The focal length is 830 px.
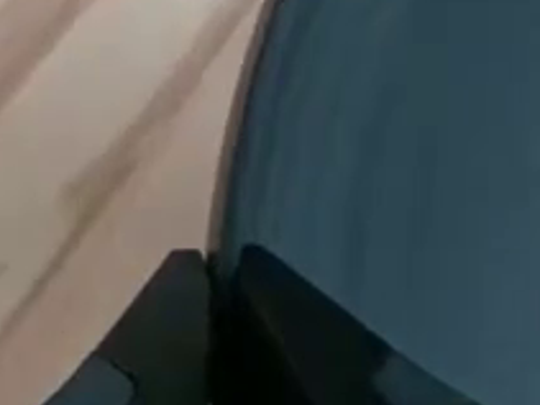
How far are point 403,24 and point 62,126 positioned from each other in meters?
0.157

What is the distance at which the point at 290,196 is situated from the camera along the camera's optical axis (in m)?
0.123

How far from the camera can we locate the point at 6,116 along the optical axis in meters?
0.251

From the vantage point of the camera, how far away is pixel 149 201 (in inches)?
10.67

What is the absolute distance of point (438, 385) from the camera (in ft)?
0.239

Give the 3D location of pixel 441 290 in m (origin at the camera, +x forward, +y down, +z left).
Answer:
(0.142, 0.014, -0.027)

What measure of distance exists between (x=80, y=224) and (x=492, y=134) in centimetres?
15.0

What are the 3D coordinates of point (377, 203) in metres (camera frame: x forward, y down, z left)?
(0.133, 0.000, -0.016)

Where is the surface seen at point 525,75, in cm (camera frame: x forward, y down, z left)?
(14.4, -2.1, -4.1)

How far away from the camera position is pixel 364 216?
0.132m

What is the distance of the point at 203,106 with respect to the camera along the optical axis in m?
0.289

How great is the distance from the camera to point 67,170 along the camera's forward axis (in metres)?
0.258

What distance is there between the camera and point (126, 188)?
26.8cm

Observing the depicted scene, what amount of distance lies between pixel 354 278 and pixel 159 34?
177 millimetres

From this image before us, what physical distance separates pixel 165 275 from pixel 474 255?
6.6 cm

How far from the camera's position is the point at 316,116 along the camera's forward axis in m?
0.123

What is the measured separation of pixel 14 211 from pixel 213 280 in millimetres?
167

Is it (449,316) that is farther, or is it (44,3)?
(44,3)
